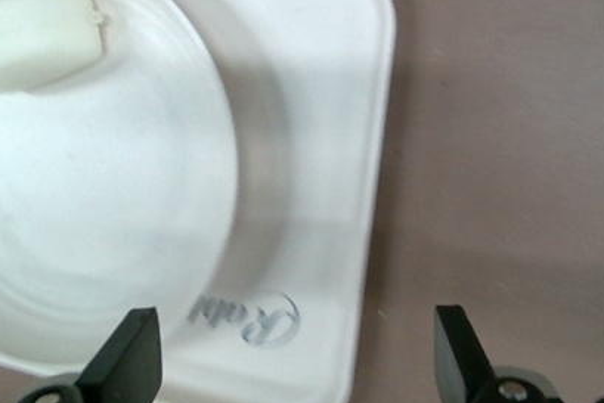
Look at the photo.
Question: Can you tell if the tray at x=338, y=205 is to the left of your hand? Write 1 for yes and 0 for no.
Answer: 0

Question: The tray at x=338, y=205 stays where it is. Does the plate at x=52, y=205 need to be moved left or right to reach it?
Answer: right

Question: The bun is fixed in place; which horizontal direction should the tray at x=338, y=205 be shifted to reach it?
Answer: left

Question: If the tray at x=338, y=205 is your reference, is the bun up or down in this image?
Answer: up

